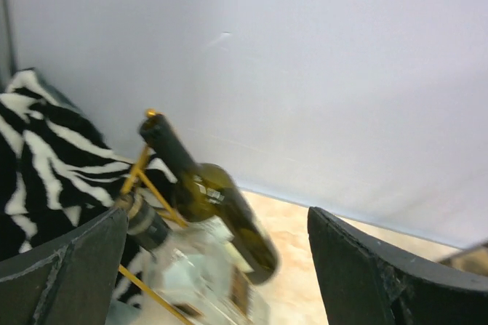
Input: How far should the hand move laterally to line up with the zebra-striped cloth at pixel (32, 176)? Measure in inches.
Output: I'd say 9.0 inches to the left.
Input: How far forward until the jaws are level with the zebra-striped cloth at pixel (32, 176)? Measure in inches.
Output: 6.5 inches from the fingertips.
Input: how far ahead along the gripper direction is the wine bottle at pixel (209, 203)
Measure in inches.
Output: 4.5 inches or so.
